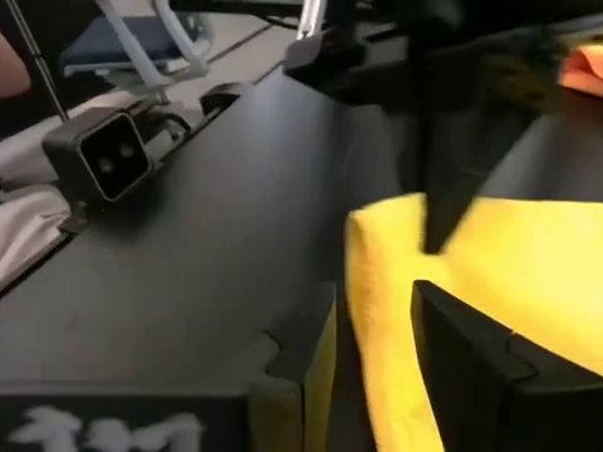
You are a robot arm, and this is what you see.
Determine whether the spot at pixel (x=204, y=96) is positioned farther from the camera than the spot at pixel (x=166, y=192). (Y/N)
Answer: Y.
Give me the range from the camera to the spot at pixel (x=315, y=153).
Answer: About 28.7 cm.
Please compare the spot at pixel (x=442, y=204) and the spot at pixel (x=314, y=77) and say which is nearer to the camera.
Answer: The spot at pixel (x=442, y=204).
